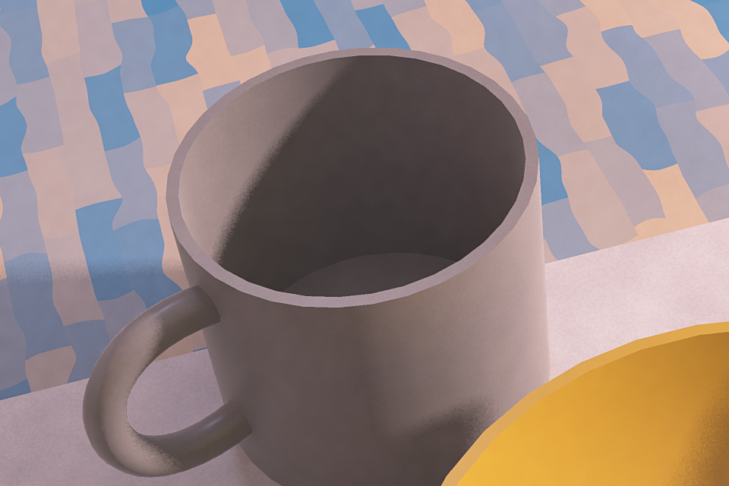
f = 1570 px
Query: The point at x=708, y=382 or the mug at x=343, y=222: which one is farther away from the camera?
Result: the mug at x=343, y=222
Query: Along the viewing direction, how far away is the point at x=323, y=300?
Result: 33.5 cm
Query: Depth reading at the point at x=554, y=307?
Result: 42.6 cm
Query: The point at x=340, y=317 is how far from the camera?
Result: 33.5 cm
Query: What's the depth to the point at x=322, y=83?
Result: 39.6 cm
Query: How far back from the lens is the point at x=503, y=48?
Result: 50.5 cm
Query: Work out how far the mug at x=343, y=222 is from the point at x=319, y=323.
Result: 9.7 cm
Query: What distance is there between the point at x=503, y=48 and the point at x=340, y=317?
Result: 19.3 cm
